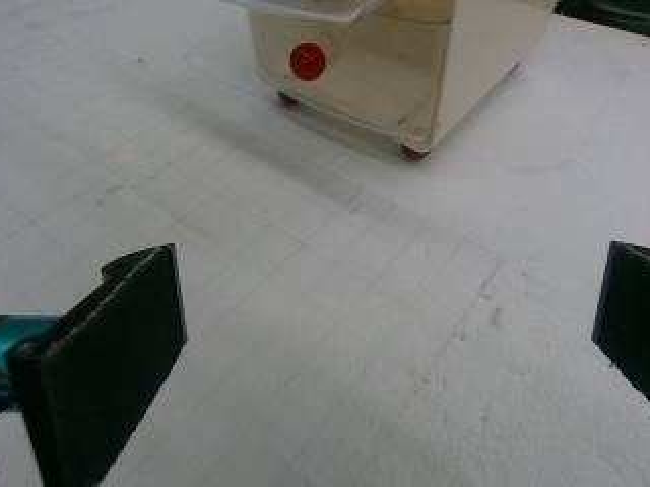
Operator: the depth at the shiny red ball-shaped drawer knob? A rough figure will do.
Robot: 8 inches.
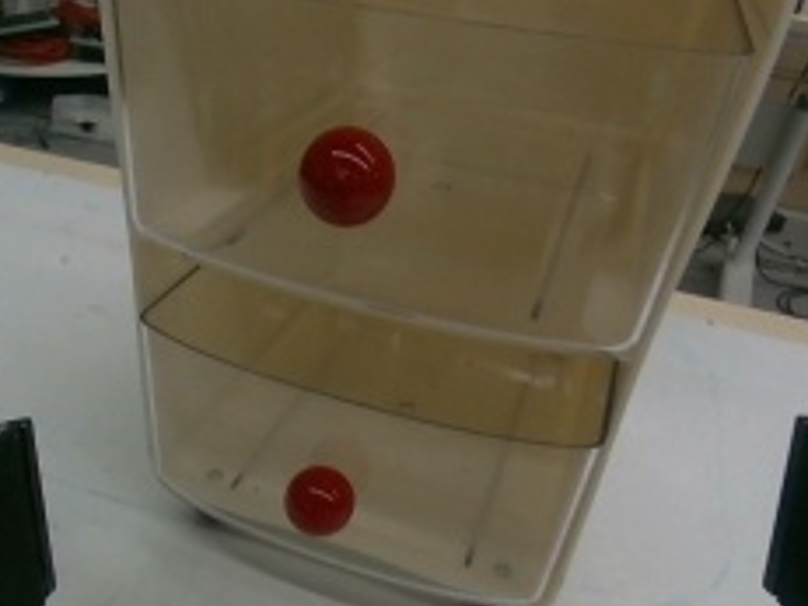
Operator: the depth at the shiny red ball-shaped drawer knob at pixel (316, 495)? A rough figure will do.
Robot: 7 inches.
